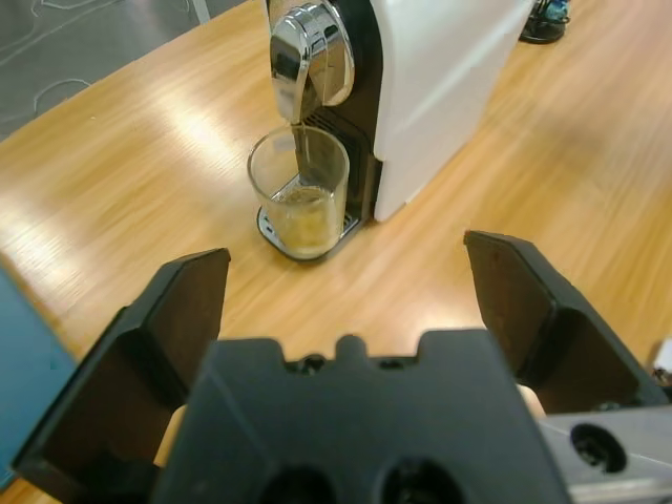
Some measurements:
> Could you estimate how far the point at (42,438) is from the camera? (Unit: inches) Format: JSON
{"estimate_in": 2.0}
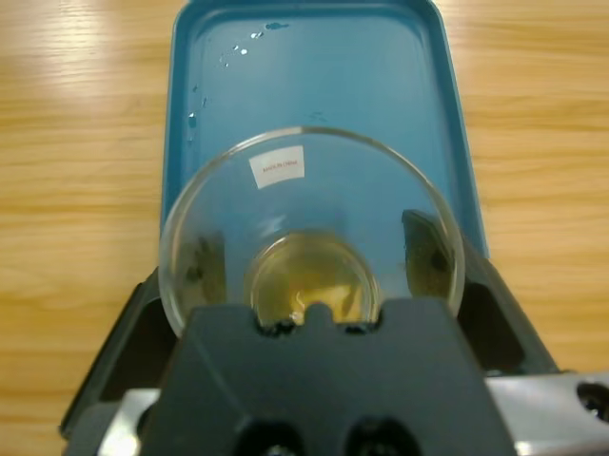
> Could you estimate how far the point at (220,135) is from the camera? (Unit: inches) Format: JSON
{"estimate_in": 6.7}
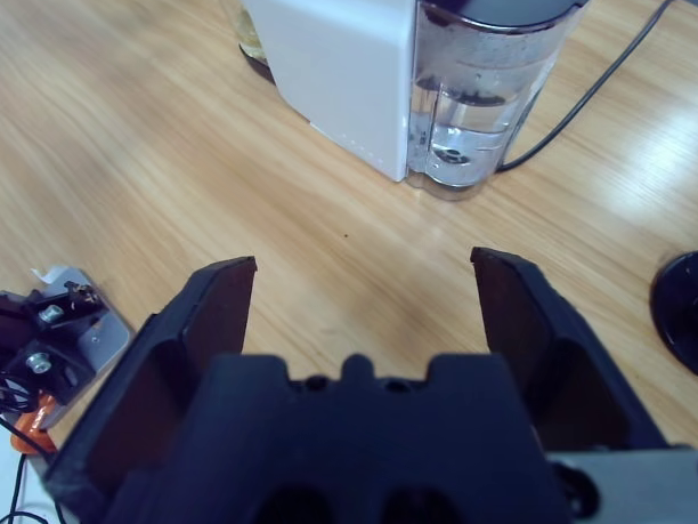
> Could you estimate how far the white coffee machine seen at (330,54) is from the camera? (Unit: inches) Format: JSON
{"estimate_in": 10.3}
